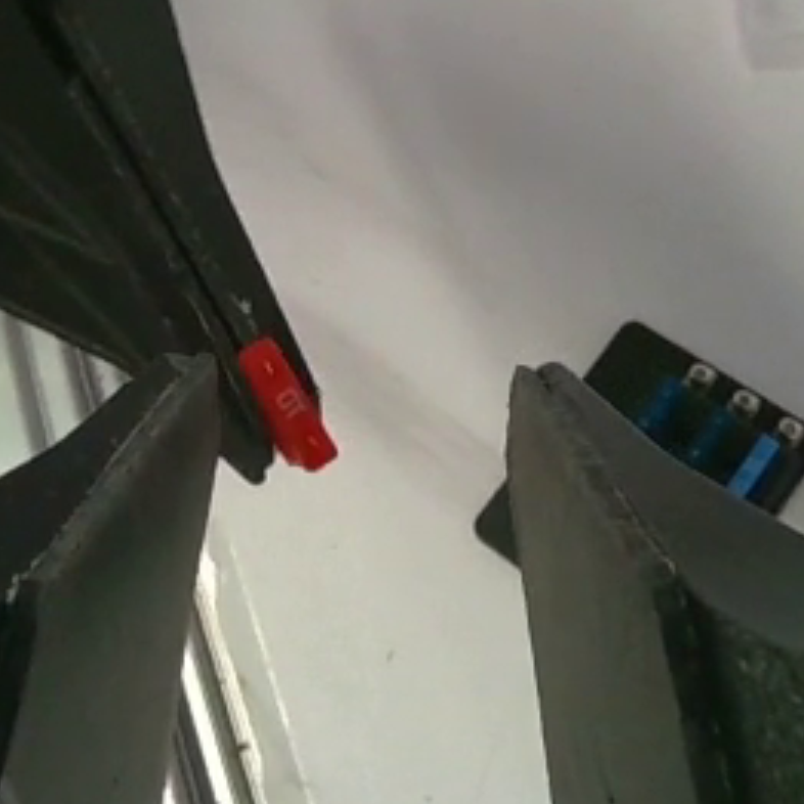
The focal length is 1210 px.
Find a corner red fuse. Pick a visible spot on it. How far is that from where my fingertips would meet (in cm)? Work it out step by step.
Where the fingertips would meet: at (337, 384), depth ≈ 14.9 cm
Corner red fuse: at (289, 412), depth ≈ 16.9 cm
Ahead = object depth − fingertip depth = 16.9 − 14.9 = 2.0 cm
Right of the fingertips ≈ -0.7 cm
Down from the fingertips ≈ 0.6 cm
Distance = √(ahead² + right² + down²) = √(2.0² + (-0.7)² + 0.6²) = 2.2 cm
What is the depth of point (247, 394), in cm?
17.1
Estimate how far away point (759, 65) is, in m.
0.424
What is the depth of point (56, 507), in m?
0.092
